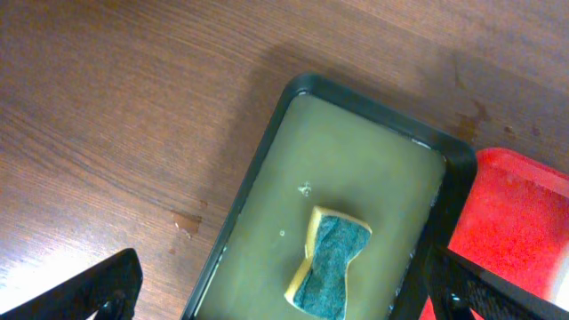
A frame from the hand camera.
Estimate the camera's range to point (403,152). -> 29.4 cm
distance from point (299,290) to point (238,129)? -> 16.3 cm
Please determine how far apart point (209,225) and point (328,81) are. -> 17.7 cm
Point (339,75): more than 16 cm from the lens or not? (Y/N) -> Y
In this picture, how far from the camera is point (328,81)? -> 25.8 cm
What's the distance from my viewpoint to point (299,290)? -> 25.7 cm
